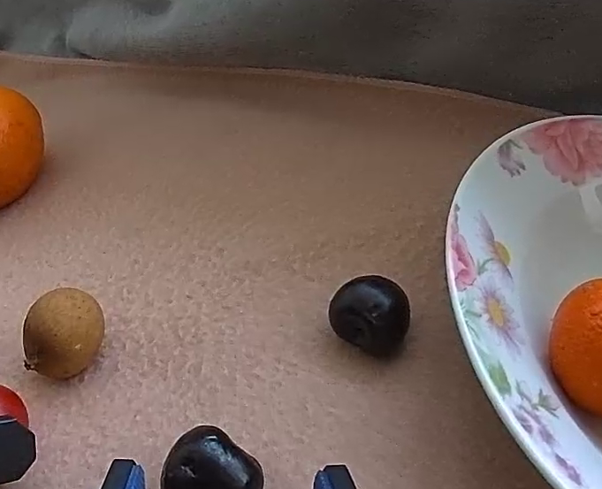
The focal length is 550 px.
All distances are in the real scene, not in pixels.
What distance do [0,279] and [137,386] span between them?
9.1 cm

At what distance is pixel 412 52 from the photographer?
0.23m

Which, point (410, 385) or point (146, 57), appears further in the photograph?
point (146, 57)

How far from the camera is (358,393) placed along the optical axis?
0.491ft

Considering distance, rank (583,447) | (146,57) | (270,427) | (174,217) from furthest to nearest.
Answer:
(146,57)
(174,217)
(270,427)
(583,447)

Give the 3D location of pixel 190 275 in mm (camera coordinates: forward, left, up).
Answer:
(189, 39, -11)

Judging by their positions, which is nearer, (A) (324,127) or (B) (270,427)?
(B) (270,427)

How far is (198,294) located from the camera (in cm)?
18.2

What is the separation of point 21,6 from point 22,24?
0.01 m

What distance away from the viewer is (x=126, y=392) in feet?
0.51

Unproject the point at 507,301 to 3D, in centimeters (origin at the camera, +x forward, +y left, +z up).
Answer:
(14.4, -5.8, -1.4)

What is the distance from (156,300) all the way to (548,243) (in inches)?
5.31

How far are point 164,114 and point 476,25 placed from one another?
0.16 metres

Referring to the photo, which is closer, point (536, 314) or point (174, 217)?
point (536, 314)

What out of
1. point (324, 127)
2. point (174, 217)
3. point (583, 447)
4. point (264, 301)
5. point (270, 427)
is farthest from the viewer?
point (324, 127)

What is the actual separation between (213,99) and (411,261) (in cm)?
14.9

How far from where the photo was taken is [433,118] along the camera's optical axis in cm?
23.6

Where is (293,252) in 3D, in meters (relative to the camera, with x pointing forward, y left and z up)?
(0.192, 0.003, -0.003)

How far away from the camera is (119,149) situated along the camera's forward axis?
25.8 centimetres

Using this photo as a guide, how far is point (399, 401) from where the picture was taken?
14.7 centimetres

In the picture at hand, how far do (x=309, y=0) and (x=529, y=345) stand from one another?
16.9 cm

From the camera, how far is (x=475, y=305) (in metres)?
0.13

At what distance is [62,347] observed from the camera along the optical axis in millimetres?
150
